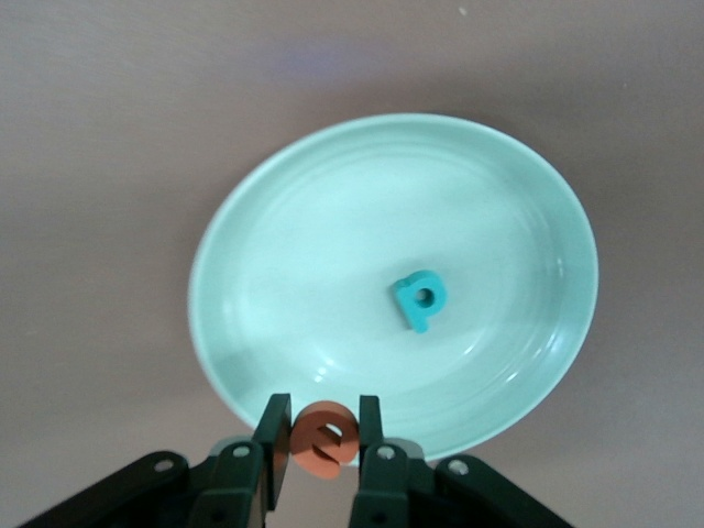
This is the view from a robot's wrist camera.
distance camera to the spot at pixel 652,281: 23.9 cm.
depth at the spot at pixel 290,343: 23.8 cm.
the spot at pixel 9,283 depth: 22.0 cm.
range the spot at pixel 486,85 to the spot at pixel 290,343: 16.4 cm.
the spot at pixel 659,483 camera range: 31.5 cm.
